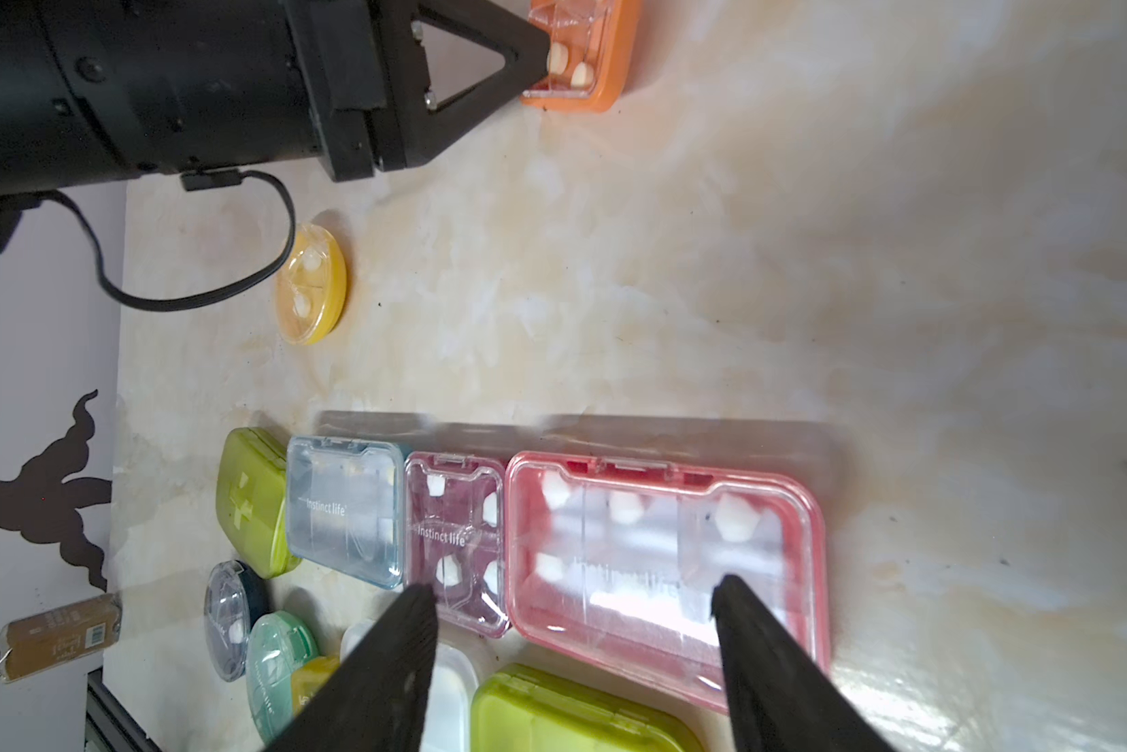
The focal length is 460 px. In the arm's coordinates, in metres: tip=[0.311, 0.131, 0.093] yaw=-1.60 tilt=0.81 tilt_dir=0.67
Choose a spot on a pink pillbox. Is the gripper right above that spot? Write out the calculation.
Pink pillbox: at (664, 561)
Going straight down, the gripper lands at: (696, 540)
Error right in the image ≈ -0.012 m
Error up in the image ≈ -0.008 m
Image right, in the arm's axes = (cos(yaw), sin(yaw)) = (cos(-1.60), sin(-1.60)) = (-0.029, -1.000)
Image up, in the arm's axes = (-sin(yaw), cos(yaw)) = (1.000, -0.029)
Move = error right × image right + error up × image up = -0.012 × (-0.029, -1.000) + (-0.008) × (1.000, -0.029) = (-0.008, 0.012) m
Target = tip + move = (0.311, 0.131) + (-0.008, 0.012) = (0.303, 0.143) m
Distance to move = √((-0.008)² + 0.012²) = 0.014 m
Lined up (within 0.02 m)? 0.014 < 0.02, so yes
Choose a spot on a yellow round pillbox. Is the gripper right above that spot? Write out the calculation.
Yellow round pillbox: at (311, 286)
Going straight down, the gripper lands at: (696, 540)
Error right in the image ≈ -0.256 m
Error up in the image ≈ 0.116 m
Image right, in the arm's axes = (cos(yaw), sin(yaw)) = (cos(-1.60), sin(-1.60)) = (-0.029, -1.000)
Image up, in the arm's axes = (-sin(yaw), cos(yaw)) = (1.000, -0.029)
Move = error right × image right + error up × image up = -0.256 × (-0.029, -1.000) + 0.116 × (1.000, -0.029) = (0.123, 0.253) m
Target = tip + move = (0.311, 0.131) + (0.123, 0.253) = (0.434, 0.384) m
Distance to move = √(0.123² + 0.253²) = 0.281 m
Lined up (within 0.02 m)? 0.281 ≥ 0.02, so no
